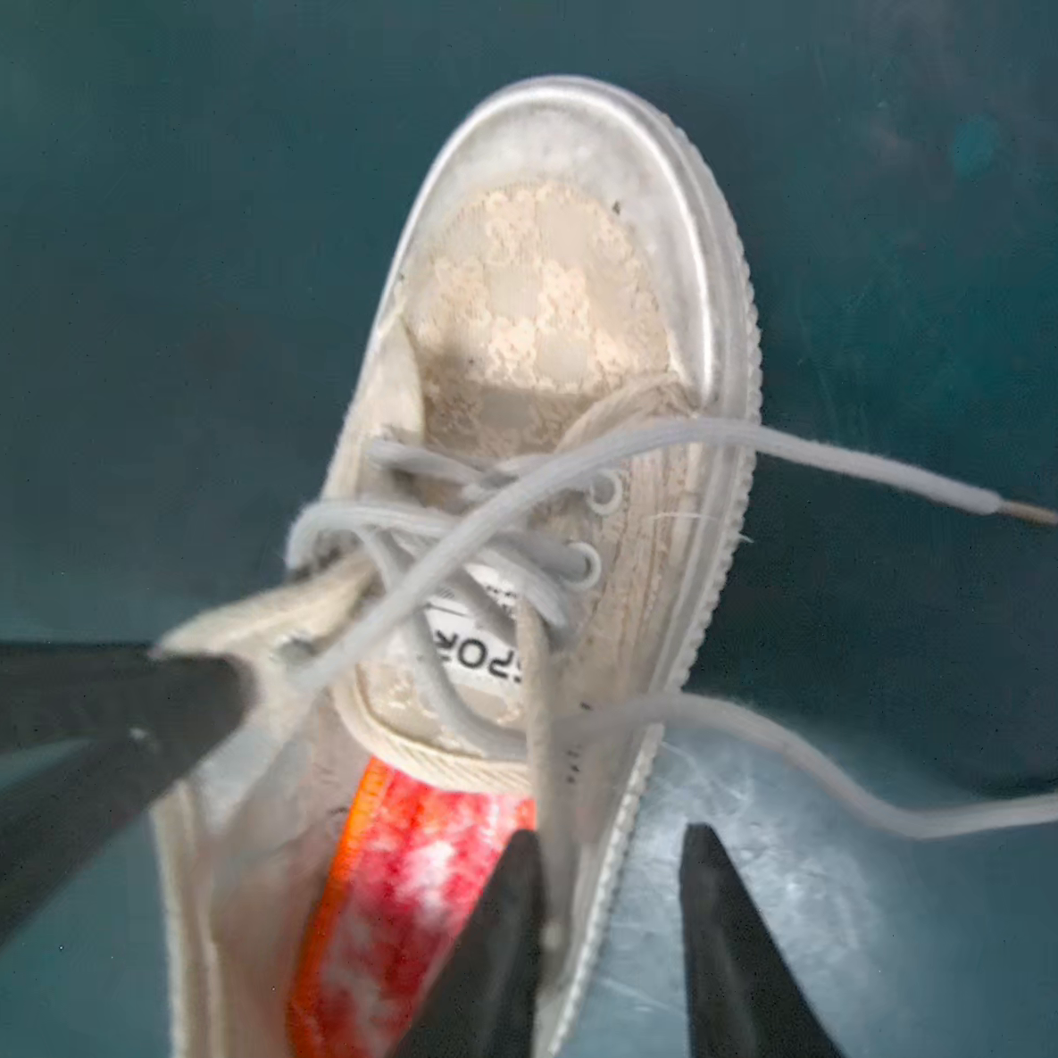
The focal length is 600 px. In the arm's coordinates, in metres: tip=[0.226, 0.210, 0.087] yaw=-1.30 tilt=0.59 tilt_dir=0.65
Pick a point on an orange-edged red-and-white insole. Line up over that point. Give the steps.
Orange-edged red-and-white insole: at (425, 838)
Going straight down, the gripper lands at: (676, 741)
Error right in the image ≈ -0.059 m
Error up in the image ≈ -0.017 m
Image right, in the arm's axes = (cos(yaw), sin(yaw)) = (cos(-1.30), sin(-1.30)) = (0.267, -0.964)
Image up, in the arm's axes = (-sin(yaw), cos(yaw)) = (0.964, 0.267)
Move = error right × image right + error up × image up = -0.059 × (0.267, -0.964) + (-0.017) × (0.964, 0.267) = (-0.032, 0.052) m
Target = tip + move = (0.226, 0.210) + (-0.032, 0.052) = (0.194, 0.262) m
Length of the move = √((-0.032)² + 0.052²) = 0.061 m
Lined up before moving (within 0.02 m)? 0.061 ≥ 0.02, so no
